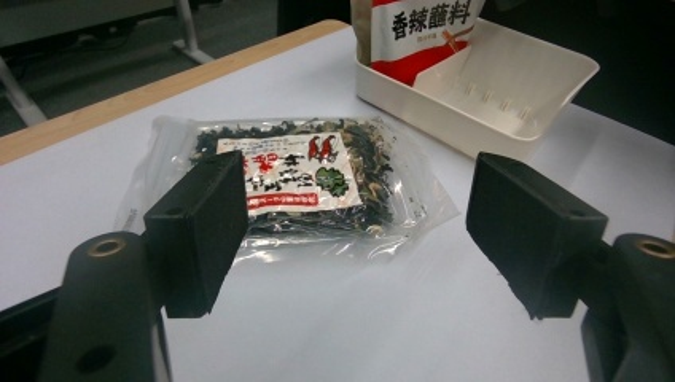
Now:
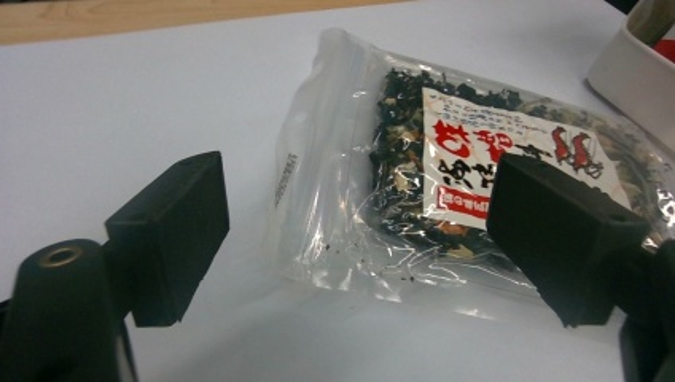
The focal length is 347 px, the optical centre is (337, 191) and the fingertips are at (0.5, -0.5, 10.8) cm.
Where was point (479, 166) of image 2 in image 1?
[251, 178]
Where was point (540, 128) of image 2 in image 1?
[301, 141]
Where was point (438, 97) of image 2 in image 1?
[229, 143]
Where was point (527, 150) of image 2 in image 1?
[288, 158]
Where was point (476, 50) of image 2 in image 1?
[276, 96]
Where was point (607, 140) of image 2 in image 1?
[348, 135]
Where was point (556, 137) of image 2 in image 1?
[311, 144]
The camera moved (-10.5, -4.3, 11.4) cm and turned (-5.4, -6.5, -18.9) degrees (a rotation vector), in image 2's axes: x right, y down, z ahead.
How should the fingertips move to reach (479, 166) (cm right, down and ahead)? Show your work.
In image 1: (251, 178)
Lens distortion: small
Without the rotation = (251, 178) rotated by (5.4, 6.5, 18.9) degrees = (304, 126)
Parallax in x = 304 - 479 = -175 px
Pixels from centre = 304 - 337 = -33 px
Depth = (focal length · move right - pixels from centre · move ahead) / parallax = (347 · (-10.5) - (-33) · 11.4) / (-175) = (-3643.5 - (-376.2)) / (-175) = -3267.3 / (-175) = 18.7 cm
Right of the camera = (x - centre x) · depth / focal length = (479 - 337) · 18.7 / 347 = 7.7 cm
Down from the camera = (y - centre y) · depth / focal length = (166 - 191) · 18.7 / 347 = -1.3 cm
From the fingertips = (right, down, depth) - fingertips = (7.7, -1.3, 18.7) - (0.5, -0.5, 10.8) = (7.2, -0.8, 7.9) cm
If I closed now, would that point be between the fingertips? no
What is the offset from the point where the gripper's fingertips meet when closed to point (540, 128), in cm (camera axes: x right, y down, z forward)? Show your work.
In image 1: (301, 141)
Lens distortion: small
Without the rotation = (301, 141) rotated by (5.4, 6.5, 18.9) degrees = (363, 105)
Parallax in x = 363 - 540 = -177 px
Pixels from centre = 363 - 337 = 26 px
Depth = (focal length · move right - pixels from centre · move ahead) / parallax = (347 · (-10.5) - 26 · 11.4) / (-177) = (-3643.5 - 296.4) / (-177) = -3939.9 / (-177) = 22.3 cm
Right of the camera ≈ 13.2 cm
Down from the camera ≈ -4.1 cm
From the fingertips = (right, down, depth) - fingertips = (13.2, -4.1, 22.3) - (0.5, -0.5, 10.8) = (12.7, -3.6, 11.5) cm
If I closed now, would that point be between the fingertips? no
